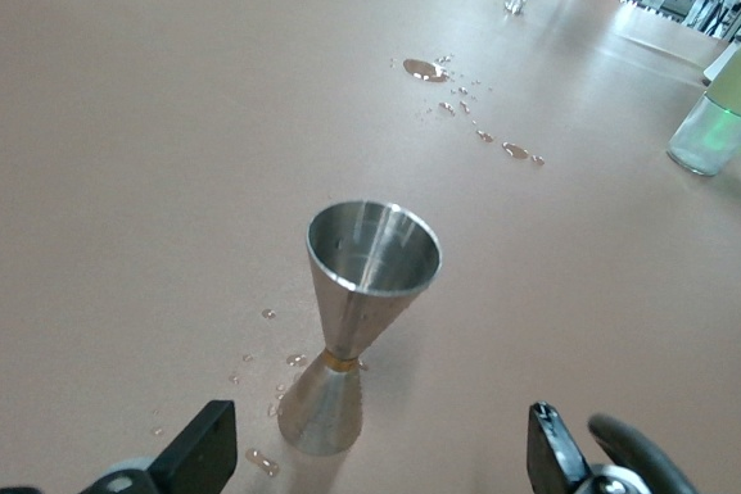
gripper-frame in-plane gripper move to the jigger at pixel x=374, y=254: 0.2 inches to the left; 2.1 inches up.
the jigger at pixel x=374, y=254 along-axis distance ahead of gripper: 1.4 inches.
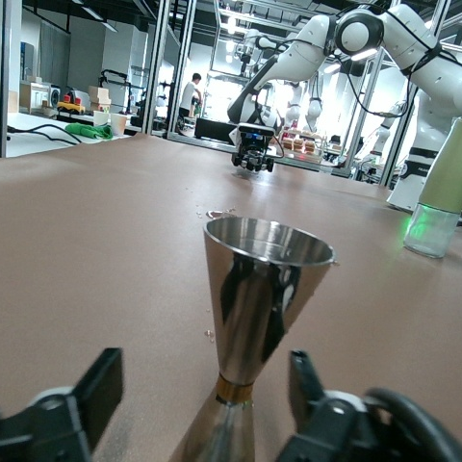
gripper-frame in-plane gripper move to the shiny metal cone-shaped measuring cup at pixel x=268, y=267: 0.9 inches to the right; 2.2 inches up.
